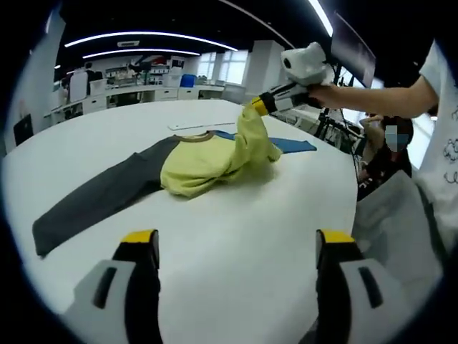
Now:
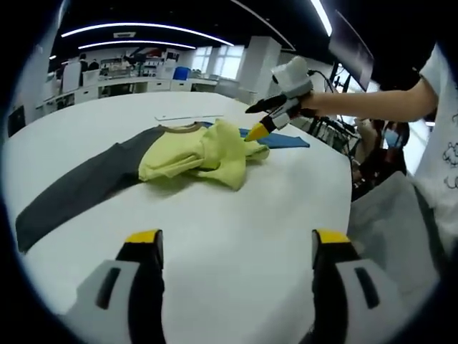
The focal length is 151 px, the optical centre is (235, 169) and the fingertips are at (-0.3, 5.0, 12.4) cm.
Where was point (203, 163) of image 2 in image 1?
[219, 170]
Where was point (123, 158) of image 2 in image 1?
[143, 167]
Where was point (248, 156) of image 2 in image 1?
[260, 161]
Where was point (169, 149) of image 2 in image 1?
[187, 157]
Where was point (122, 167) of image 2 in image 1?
[143, 175]
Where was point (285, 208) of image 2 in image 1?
[294, 210]
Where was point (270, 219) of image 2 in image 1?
[280, 220]
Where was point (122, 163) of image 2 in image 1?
[143, 171]
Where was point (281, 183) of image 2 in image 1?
[290, 186]
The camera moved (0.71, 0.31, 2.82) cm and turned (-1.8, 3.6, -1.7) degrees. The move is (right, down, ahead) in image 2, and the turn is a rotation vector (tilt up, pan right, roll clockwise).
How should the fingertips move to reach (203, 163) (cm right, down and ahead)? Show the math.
Same point in image 1: (219, 170)
Lens distortion: small
Without the rotation = (219, 170) rotated by (1.8, -3.6, 1.7) degrees = (209, 165)
Disparity in x = 209 - 203 = 6 px, too small to triangulate
Estimated depth: about 26.1 cm
Right of the camera = (x - centre x) * depth / focal length = (203 - 235) * 26.1 / 151 = -5.5 cm
Down from the camera = (y - centre y) * depth / focal length = (163 - 169) * 26.1 / 151 = -1.0 cm
Offset = (right, down, depth) - fingertips = (-5.5, -1.0, 26.1) - (-0.3, 5.0, 12.4) = (-5.2, -6.0, 13.7) cm
Between the fingers? no
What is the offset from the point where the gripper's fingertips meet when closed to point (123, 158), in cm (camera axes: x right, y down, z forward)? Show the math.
Same point in image 1: (143, 167)
Lens distortion: too large to triangulate
Estimated depth: about 23.0 cm
Right of the camera: about -21.4 cm
Down from the camera: about -2.0 cm
Offset = (right, down, depth) - fingertips = (-21.4, -2.0, 23.0) - (-0.3, 5.0, 12.4) = (-21.1, -7.0, 10.6) cm
Between the fingers? no
